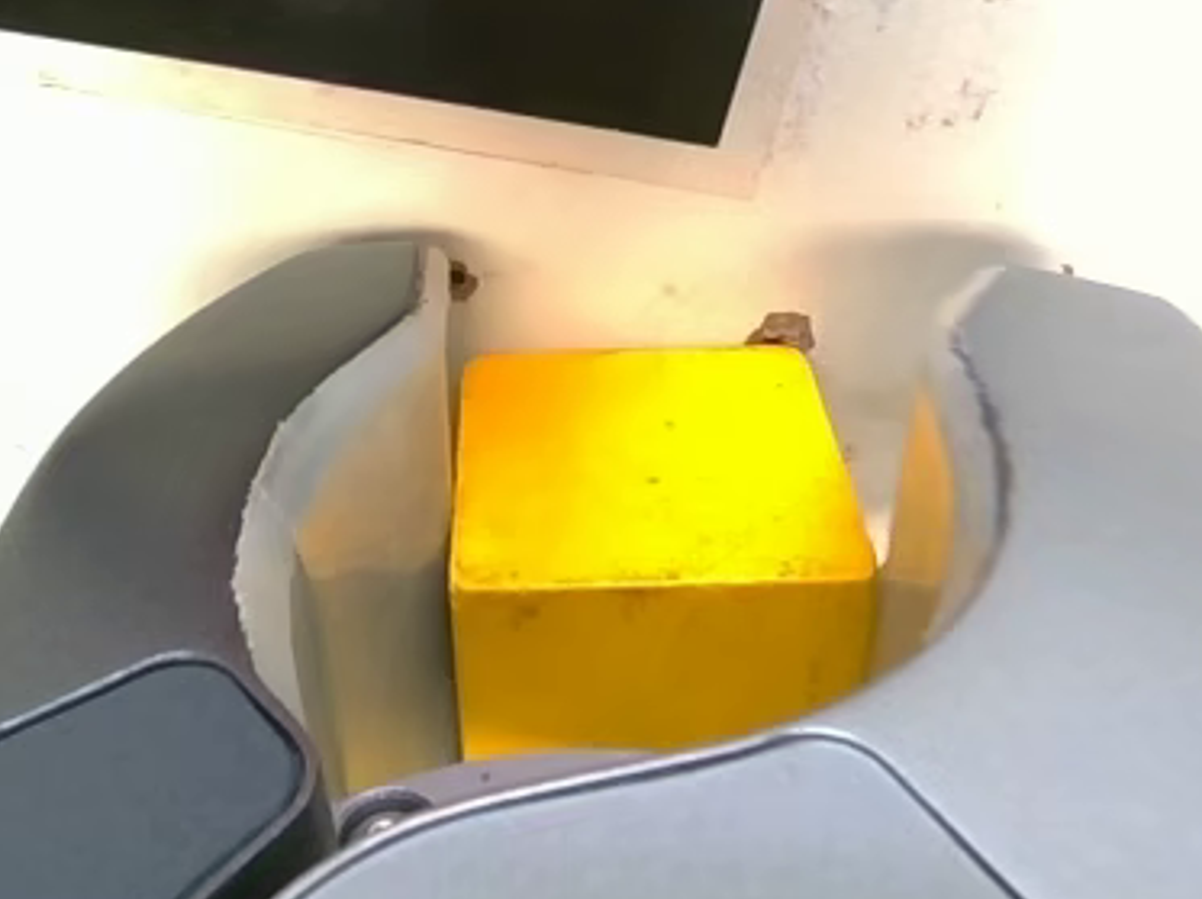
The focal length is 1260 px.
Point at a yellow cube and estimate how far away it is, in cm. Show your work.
Position in the image: (665, 559)
Endpoints: (452, 559), (864, 536)
Size in the image = sqrt((864 - 452)^2 + (559 - 536)^2) = 413 px
Actual size: about 3.6 cm
Distance = focal length * actual size / size in the image = 1260 * 3.6 / 413 = 11.0 cm
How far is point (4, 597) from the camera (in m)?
0.081
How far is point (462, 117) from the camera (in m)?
0.123
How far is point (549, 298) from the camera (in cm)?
13.3
